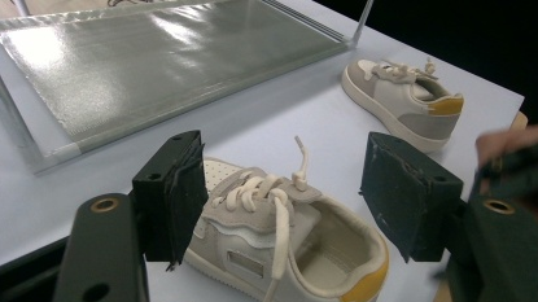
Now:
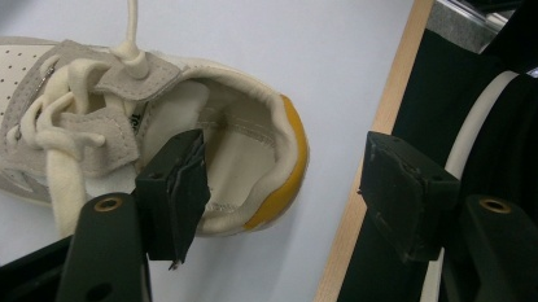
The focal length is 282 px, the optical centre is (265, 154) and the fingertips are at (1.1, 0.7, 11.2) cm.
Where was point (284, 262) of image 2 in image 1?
out of view
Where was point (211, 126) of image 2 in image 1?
[308, 246]
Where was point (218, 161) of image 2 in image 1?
[308, 269]
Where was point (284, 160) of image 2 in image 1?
[376, 257]
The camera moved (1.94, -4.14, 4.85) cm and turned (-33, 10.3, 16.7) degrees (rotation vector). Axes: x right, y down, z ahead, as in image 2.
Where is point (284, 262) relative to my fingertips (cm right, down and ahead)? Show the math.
In image 1: out of view, so can't triangulate
Depth by eye ≈ 14.9 cm
Right of the camera = (x - centre x) · depth / focal length = (284 - 265) · 14.9 / 282 = 1.0 cm
Down from the camera = (y - centre y) · depth / focal length = (262 - 154) · 14.9 / 282 = 5.7 cm
Offset = (right, down, depth) - fingertips = (1.0, 5.7, 14.9) - (1.1, 0.7, 11.2) = (-0.1, 5.0, 3.7) cm
Would closing now pinch that exact spot? no
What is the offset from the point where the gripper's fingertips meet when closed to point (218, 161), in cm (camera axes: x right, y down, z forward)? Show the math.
In image 1: (308, 269)
Lens distortion: small
Without the rotation = (308, 269) rotated by (33, -10.3, -16.7) degrees = (261, 93)
Parallax in y = 93 - 161 = -68 px
Pixels from centre = 93 - 154 = -61 px
Depth = (focal length · move down - pixels from centre · move ahead) / parallax = (282 · (-4.14) - (-61) · 4.85) / (-68) = (-1167.48 - (-295.85)) / (-68) = -871.63 / (-68) = 12.8 cm
Right of the camera = (x - centre x) · depth / focal length = (218 - 265) · 12.8 / 282 = -2.1 cm
Down from the camera = (y - centre y) · depth / focal length = (161 - 154) · 12.8 / 282 = 0.3 cm
Offset = (right, down, depth) - fingertips = (-2.1, 0.3, 12.8) - (1.1, 0.7, 11.2) = (-3.2, -0.4, 1.6) cm
Would closing now pinch that exact spot? no
